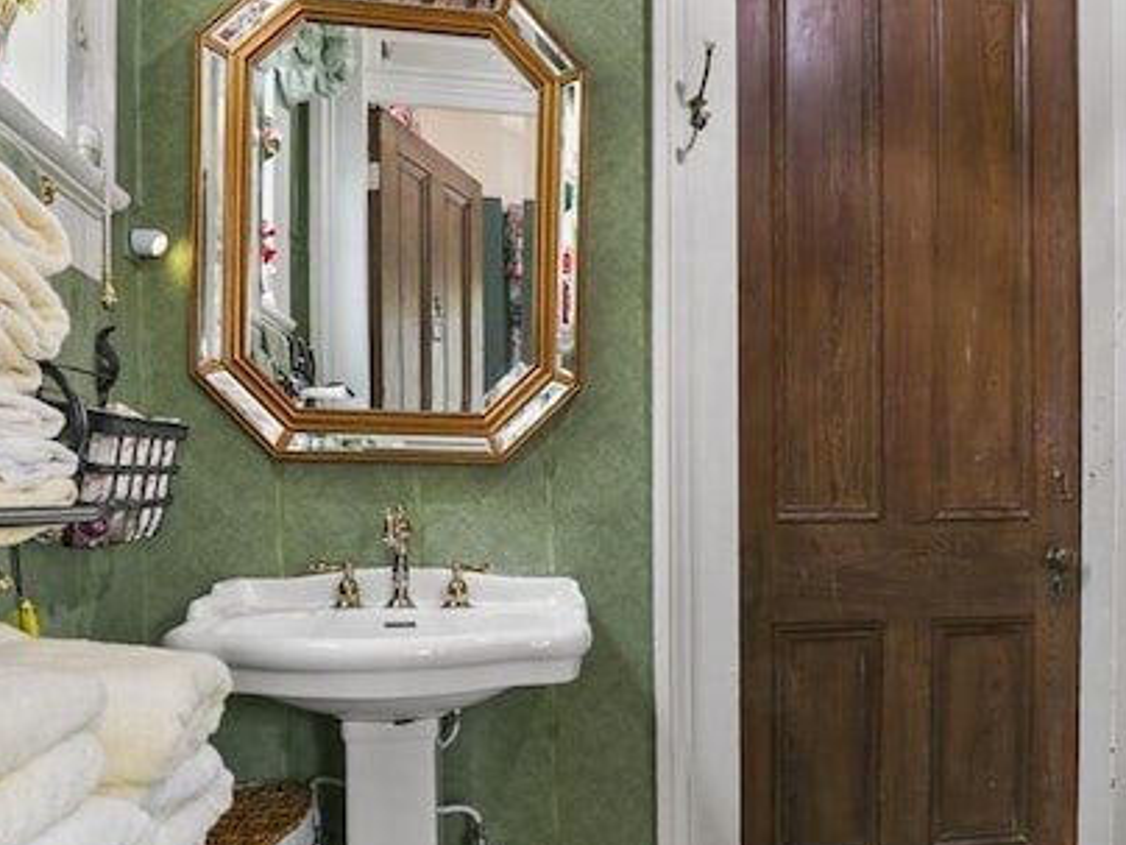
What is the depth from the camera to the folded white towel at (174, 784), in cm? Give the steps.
Edge pixels: (100, 796), (214, 747)
Physical span across the line of sight ≈ 9.5 cm
Apparent span = √((214 − 100)² + (796 − 747)²) = 124 px
Focal length ≈ 970 px
Depth = focal length × physical span / apparent span = 970 × 9.5 / 124 = 74.3 cm
